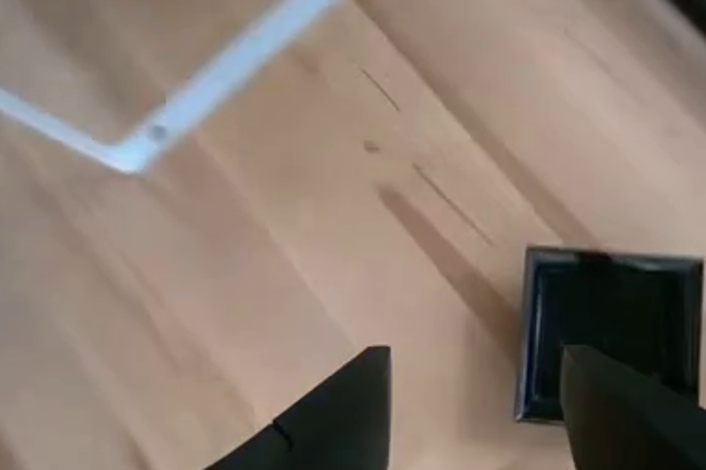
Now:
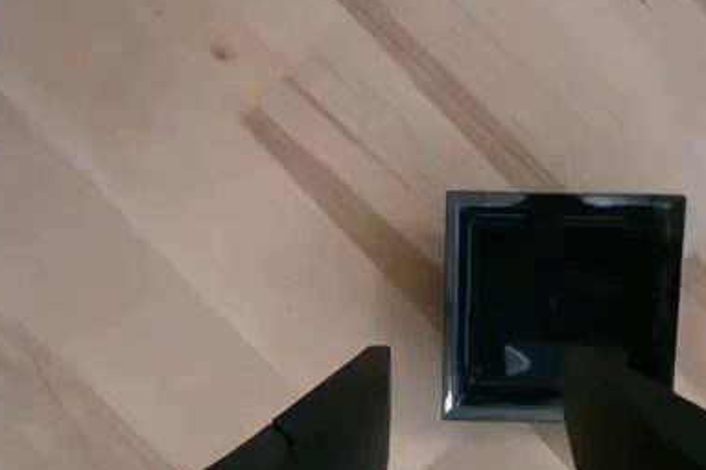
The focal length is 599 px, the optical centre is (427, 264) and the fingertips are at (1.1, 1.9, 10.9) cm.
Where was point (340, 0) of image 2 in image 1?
[459, 122]
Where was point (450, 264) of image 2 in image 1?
[525, 305]
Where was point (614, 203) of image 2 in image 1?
[652, 268]
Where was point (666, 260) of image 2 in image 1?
[688, 309]
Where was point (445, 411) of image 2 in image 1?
[513, 425]
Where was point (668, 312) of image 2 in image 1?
[692, 349]
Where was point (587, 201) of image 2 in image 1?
[631, 264]
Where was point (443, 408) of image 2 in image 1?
[513, 422]
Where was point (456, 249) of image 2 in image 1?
[530, 292]
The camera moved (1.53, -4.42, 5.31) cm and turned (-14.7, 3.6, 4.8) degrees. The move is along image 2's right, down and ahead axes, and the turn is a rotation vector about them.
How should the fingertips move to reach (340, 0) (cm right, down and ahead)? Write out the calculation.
Match in image 1: (459, 122)
Lens distortion: small
With the camera's turn undone = (459, 122) rotated by (14.7, -3.6, -4.8) degrees = (402, -56)
Parallax in x = 402 - 340 = 62 px
Pixels from centre = 402 - 427 = -25 px
Depth = (focal length * move right - pixels from centre * move ahead) / parallax = (599 * 1.53 - (-25) * 5.31) / 62 = (916.47 - (-132.75)) / 62 = 1049.22 / 62 = 16.9 cm
Right of the camera = (x - centre x) * depth / focal length = (340 - 427) * 16.9 / 599 = -2.5 cm
Down from the camera = (y - centre y) * depth / focal length = (0 - 264) * 16.9 / 599 = -7.4 cm
Offset = (right, down, depth) - fingertips = (-2.5, -7.4, 16.9) - (1.1, 1.9, 10.9) = (-3.6, -9.3, 6.0) cm
Between the fingers? no
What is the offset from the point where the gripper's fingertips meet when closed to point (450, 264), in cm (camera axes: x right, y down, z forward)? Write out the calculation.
Match in image 1: (525, 305)
Lens distortion: small
With the camera's turn undone = (525, 305) rotated by (14.7, -3.6, -4.8) degrees = (484, 143)
Parallax in y = 143 - 264 = -121 px
Pixels from centre = 143 - 264 = -121 px
Depth = (focal length * move down - pixels from centre * move ahead) / parallax = (599 * (-4.42) - (-121) * 5.31) / (-121) = (-2647.58 - (-642.51)) / (-121) = -2005.07 / (-121) = 16.6 cm
Right of the camera = (x - centre x) * depth / focal length = (450 - 427) * 16.6 / 599 = 0.6 cm
Down from the camera = (y - centre y) * depth / focal length = (264 - 264) * 16.6 / 599 = 0.0 cm
Offset = (right, down, depth) - fingertips = (0.6, 0.0, 16.6) - (1.1, 1.9, 10.9) = (-0.5, -1.9, 5.7) cm
Between the fingers? no
